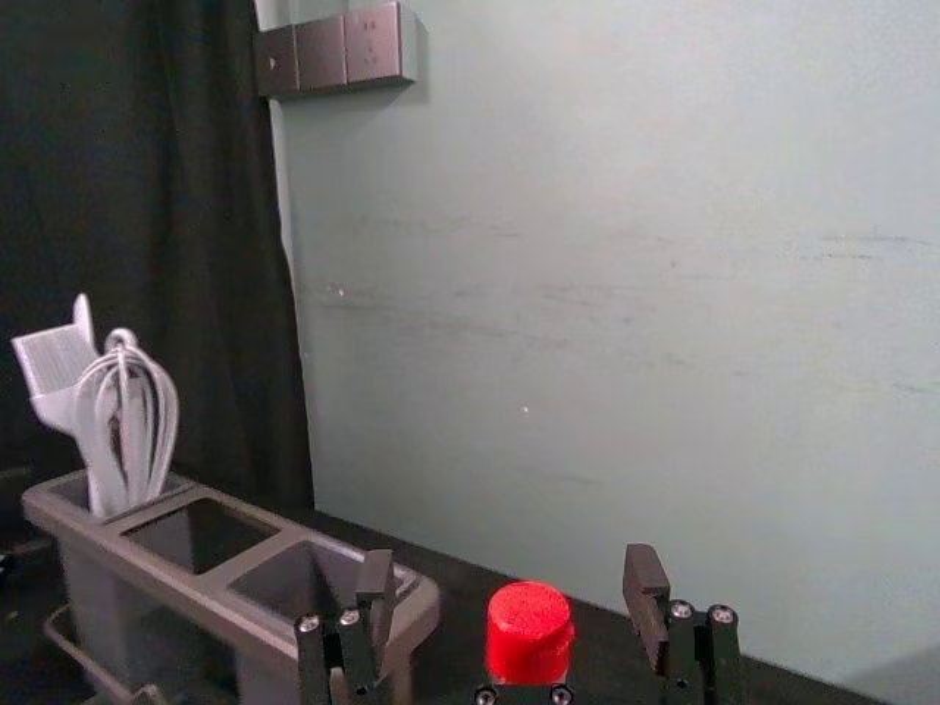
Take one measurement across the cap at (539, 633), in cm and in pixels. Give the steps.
Physical span: about 3.1 cm
Edges: (486, 633), (573, 633)
Apparent span = 573 - 486 = 87 px
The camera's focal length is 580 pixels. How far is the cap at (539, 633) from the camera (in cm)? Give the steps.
Depth = focal length * physical span / apparent span = 580 * 3.1 / 87 = 20.7 cm
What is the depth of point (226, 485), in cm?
67.5
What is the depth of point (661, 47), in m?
0.617
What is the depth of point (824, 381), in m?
0.613
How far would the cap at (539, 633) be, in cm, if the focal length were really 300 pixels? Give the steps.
Depth = focal length * physical span / apparent span = 300 * 3.1 / 87 = 10.7 cm
